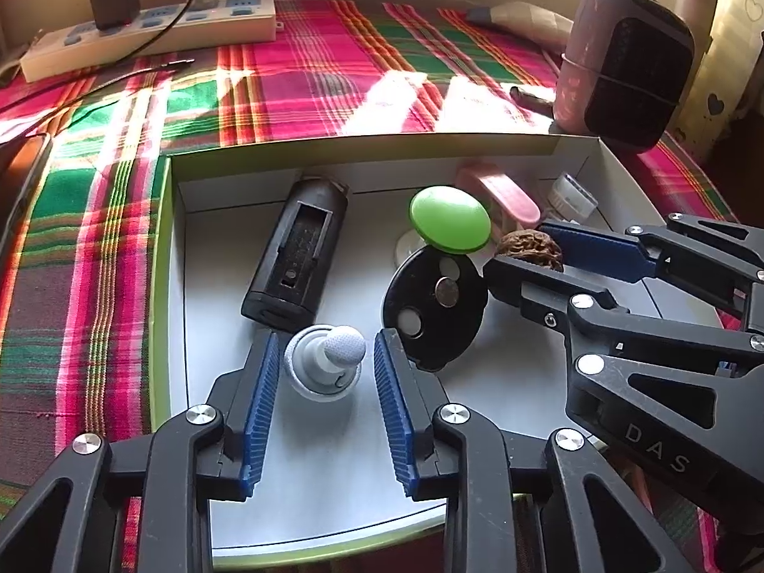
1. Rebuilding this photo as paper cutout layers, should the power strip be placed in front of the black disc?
No.
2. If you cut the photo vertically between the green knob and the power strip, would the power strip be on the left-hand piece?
Yes.
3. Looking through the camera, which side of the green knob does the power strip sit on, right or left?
Left.
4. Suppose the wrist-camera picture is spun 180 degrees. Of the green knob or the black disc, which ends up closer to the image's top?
The black disc.
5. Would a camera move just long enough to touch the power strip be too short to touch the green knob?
No.
